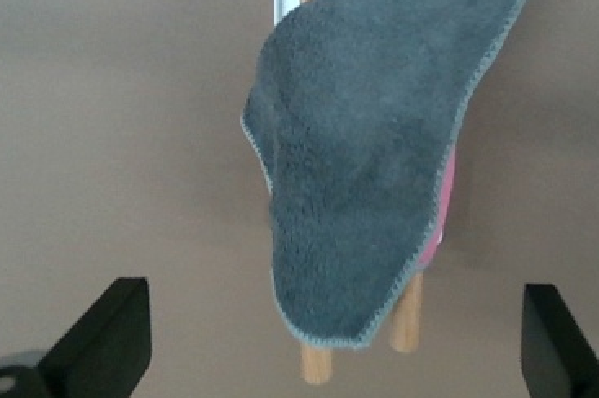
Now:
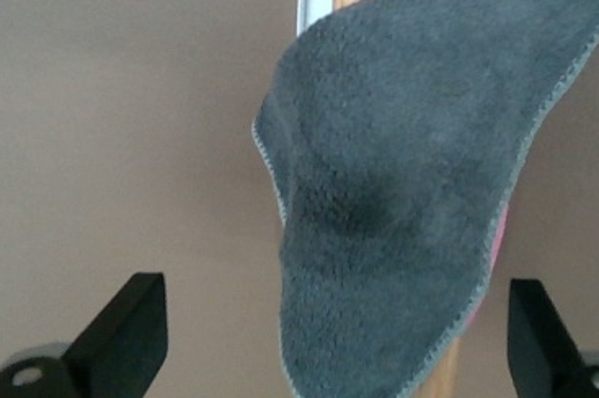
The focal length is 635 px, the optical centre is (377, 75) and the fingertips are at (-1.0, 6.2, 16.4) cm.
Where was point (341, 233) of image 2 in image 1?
[316, 178]
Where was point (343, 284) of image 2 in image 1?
[320, 221]
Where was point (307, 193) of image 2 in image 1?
[288, 148]
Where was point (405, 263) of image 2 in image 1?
[368, 202]
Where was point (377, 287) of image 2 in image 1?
[348, 223]
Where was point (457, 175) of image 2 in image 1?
[406, 131]
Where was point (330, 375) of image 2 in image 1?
[315, 302]
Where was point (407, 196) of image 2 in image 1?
[366, 147]
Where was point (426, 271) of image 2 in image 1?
[386, 209]
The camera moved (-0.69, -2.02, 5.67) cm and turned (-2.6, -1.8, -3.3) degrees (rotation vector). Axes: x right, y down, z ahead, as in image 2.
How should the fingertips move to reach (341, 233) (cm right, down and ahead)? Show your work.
In image 1: (316, 178)
Lens distortion: small
Without the rotation = (316, 178) rotated by (2.6, 1.8, 3.3) degrees = (331, 145)
Disparity in y = 145 - 233 = -88 px
Pixels from centre = 145 - 75 = 70 px
Depth = (focal length * move down - pixels from centre * move ahead) / disparity = (635 * (-2.02) - 70 * 5.67) / (-88) = (-1282.7 - 396.9) / (-88) = -1679.6 / (-88) = 19.1 cm
Right of the camera = (x - centre x) * depth / focal length = (341 - 377) * 19.1 / 635 = -1.1 cm
Down from the camera = (y - centre y) * depth / focal length = (233 - 75) * 19.1 / 635 = 4.8 cm
Offset = (right, down, depth) - fingertips = (-1.1, 4.8, 19.1) - (-1.0, 6.2, 16.4) = (-0.1, -1.4, 2.7) cm
Would the fingertips close on that exact spot? no
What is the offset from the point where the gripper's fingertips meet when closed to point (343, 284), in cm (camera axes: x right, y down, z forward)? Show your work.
In image 1: (320, 221)
Lens distortion: small
Without the rotation = (320, 221) rotated by (2.6, 1.8, 3.3) degrees = (333, 188)
Disparity in y = 188 - 284 = -96 px
Pixels from centre = 188 - 75 = 113 px
Depth = (focal length * move down - pixels from centre * move ahead) / disparity = (635 * (-2.02) - 113 * 5.67) / (-96) = (-1282.7 - 640.71) / (-96) = -1923.41 / (-96) = 20.0 cm
Right of the camera = (x - centre x) * depth / focal length = (343 - 377) * 20.0 / 635 = -1.1 cm
Down from the camera = (y - centre y) * depth / focal length = (284 - 75) * 20.0 / 635 = 6.6 cm
Offset = (right, down, depth) - fingertips = (-1.1, 6.6, 20.0) - (-1.0, 6.2, 16.4) = (-0.1, 0.4, 3.6) cm
Would the fingertips close on that exact spot? no
